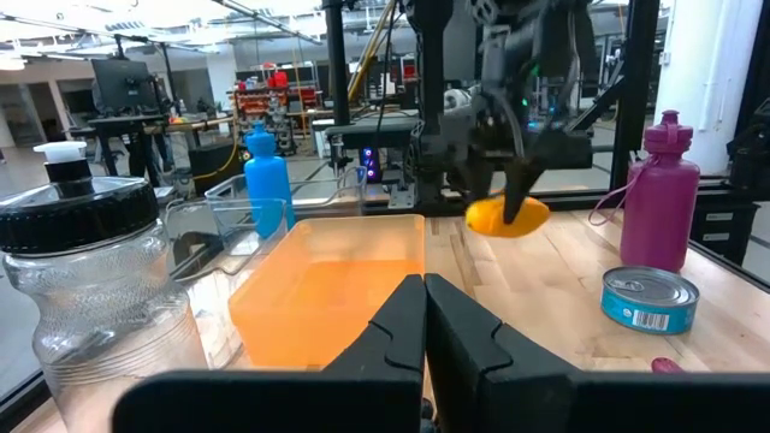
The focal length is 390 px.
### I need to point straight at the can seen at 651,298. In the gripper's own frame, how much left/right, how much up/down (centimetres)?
right 24.8 cm, down 14.7 cm

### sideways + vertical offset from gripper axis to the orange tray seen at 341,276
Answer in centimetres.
left 7.8 cm, down 20.4 cm

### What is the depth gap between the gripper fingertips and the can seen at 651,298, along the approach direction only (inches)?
approx. 9.3 in

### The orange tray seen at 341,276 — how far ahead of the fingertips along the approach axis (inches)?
approx. 15.4 in

